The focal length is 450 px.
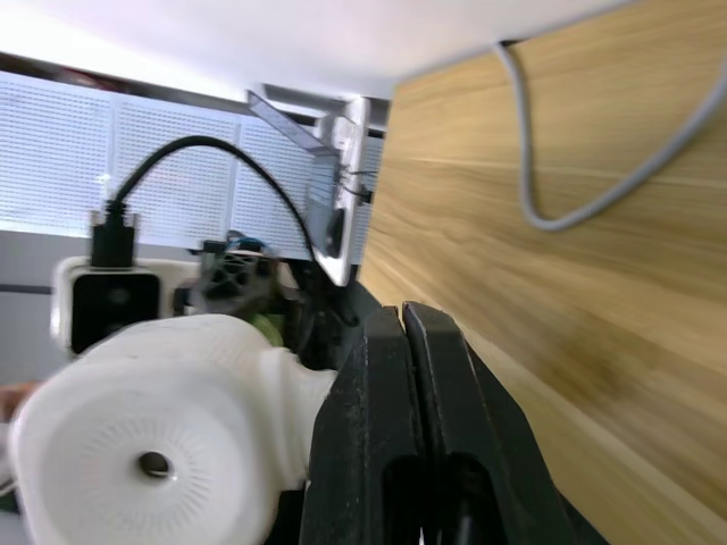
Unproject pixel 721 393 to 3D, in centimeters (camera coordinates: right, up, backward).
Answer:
(15.5, -5.2, -18.9)

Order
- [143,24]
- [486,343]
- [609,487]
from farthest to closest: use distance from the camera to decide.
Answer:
[143,24] → [486,343] → [609,487]

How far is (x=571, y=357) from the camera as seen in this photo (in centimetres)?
26.9

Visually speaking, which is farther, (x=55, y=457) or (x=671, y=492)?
(x=671, y=492)

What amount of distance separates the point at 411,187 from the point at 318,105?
1.842ft

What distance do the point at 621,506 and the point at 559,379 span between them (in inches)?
2.94

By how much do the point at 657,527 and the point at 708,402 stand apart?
0.219ft

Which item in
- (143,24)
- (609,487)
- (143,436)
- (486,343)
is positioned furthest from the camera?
(143,24)

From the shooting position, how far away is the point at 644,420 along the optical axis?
0.220m

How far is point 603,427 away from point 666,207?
12.3cm

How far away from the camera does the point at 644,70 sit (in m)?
0.249

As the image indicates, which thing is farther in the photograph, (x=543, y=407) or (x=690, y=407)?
(x=543, y=407)

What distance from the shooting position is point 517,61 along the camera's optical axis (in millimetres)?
366

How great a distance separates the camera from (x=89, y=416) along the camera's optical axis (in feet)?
0.318

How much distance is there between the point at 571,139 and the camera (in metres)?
0.298

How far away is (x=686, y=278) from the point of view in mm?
210

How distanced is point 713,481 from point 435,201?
0.352 metres

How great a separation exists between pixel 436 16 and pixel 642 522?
1.256 ft

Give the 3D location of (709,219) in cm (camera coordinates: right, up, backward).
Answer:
(16.2, 2.6, -20.4)

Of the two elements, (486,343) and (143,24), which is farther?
(143,24)

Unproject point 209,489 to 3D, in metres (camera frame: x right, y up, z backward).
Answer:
(-0.036, -0.050, -0.101)

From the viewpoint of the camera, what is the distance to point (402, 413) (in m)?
0.063

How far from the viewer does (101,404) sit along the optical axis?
0.096 metres
